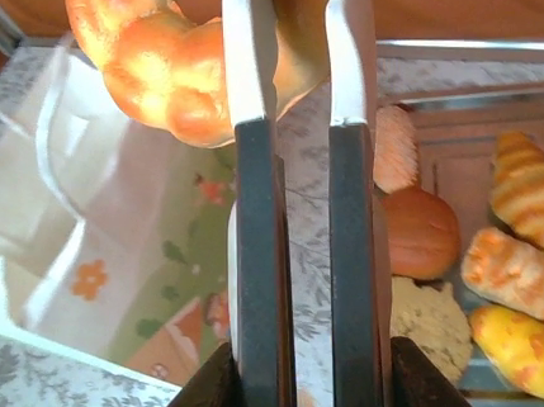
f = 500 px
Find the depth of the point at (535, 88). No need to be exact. Approx. 53 centimetres
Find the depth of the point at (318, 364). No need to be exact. Approx. 48 centimetres
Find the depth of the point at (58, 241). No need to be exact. Approx. 40 centimetres
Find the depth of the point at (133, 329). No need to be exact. Approx. 35 centimetres
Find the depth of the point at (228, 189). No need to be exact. Approx. 45 centimetres
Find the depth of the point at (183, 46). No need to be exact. Approx. 15 centimetres
